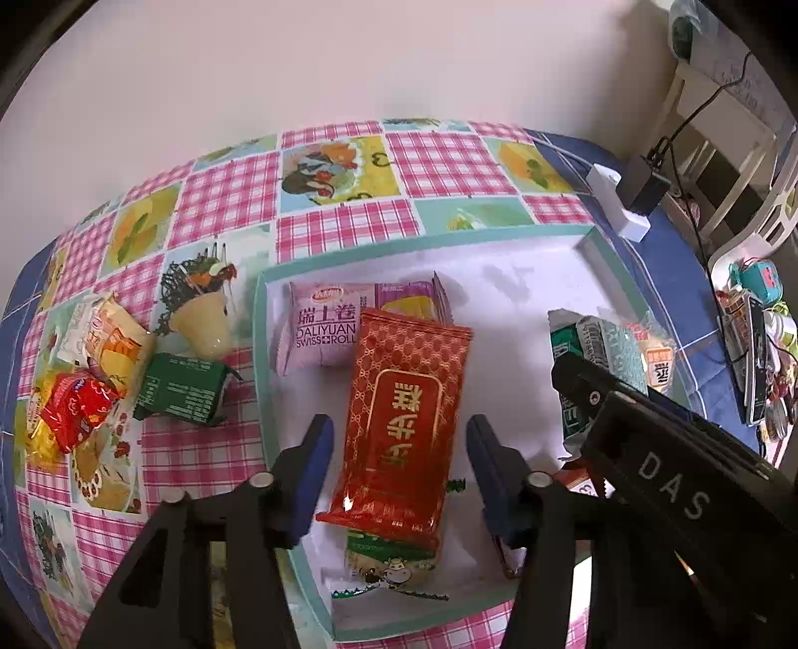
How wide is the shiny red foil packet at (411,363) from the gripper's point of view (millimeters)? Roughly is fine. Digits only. 50
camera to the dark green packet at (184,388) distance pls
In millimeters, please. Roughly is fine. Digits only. 154
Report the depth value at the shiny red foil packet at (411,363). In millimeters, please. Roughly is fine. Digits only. 148
